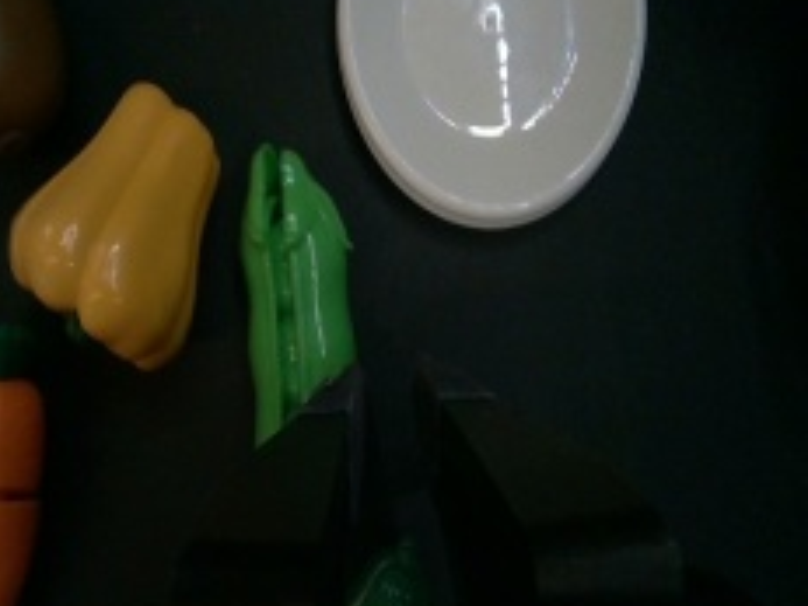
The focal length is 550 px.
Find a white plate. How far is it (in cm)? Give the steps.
Location: (508, 43)
Edges: (341, 52), (641, 52)
Apparent span = 641 - 341 = 300 px
Physical span ~ 10.4 cm
Depth = focal length * physical span / apparent span = 550 * 10.4 / 300 = 19.1 cm
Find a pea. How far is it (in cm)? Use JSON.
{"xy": [288, 288], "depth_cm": 16.5}
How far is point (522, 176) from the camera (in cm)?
18.6
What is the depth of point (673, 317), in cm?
19.2
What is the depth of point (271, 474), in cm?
9.0
